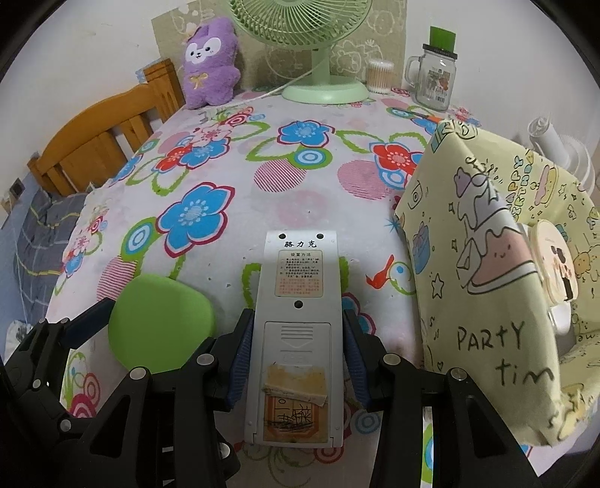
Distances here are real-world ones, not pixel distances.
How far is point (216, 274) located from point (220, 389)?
113 mm

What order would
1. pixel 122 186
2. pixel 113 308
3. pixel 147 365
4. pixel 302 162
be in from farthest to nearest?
pixel 122 186 > pixel 302 162 > pixel 113 308 > pixel 147 365

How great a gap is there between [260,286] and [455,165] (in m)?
0.116

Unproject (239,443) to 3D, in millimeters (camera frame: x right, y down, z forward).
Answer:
(-36, 113, 103)

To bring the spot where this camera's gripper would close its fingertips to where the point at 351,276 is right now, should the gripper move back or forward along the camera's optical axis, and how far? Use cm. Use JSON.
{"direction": "forward", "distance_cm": 2.9}

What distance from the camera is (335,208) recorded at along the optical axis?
7.67 inches

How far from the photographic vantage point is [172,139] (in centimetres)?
32.1

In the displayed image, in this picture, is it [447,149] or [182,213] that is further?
[182,213]

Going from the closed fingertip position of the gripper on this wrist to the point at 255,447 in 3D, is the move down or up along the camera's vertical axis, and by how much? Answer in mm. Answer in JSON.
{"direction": "down", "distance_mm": 77}

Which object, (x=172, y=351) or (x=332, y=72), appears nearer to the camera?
(x=172, y=351)

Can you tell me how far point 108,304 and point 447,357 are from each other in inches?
8.61

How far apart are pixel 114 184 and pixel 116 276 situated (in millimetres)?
203

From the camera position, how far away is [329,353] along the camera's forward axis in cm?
9.8

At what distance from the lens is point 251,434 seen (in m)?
0.078

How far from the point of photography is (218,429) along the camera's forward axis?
4.25 inches

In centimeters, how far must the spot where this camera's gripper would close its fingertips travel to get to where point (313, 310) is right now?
2.2

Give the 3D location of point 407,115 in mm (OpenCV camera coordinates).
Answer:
(189, -245, 312)

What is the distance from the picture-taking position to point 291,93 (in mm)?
353

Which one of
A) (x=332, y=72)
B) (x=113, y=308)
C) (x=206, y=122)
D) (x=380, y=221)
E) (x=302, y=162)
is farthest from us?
(x=332, y=72)

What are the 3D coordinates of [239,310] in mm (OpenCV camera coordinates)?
(-40, 36, 151)

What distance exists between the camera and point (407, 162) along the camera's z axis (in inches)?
9.03

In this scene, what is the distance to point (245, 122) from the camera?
1.040ft

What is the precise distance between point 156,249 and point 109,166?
28.93 inches

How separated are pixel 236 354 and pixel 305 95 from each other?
0.418 meters

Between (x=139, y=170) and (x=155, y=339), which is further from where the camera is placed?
(x=139, y=170)

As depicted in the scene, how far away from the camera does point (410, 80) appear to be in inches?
15.68

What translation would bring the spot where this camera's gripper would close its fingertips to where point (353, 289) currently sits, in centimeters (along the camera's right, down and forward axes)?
(3.6, -1.5, 2.4)
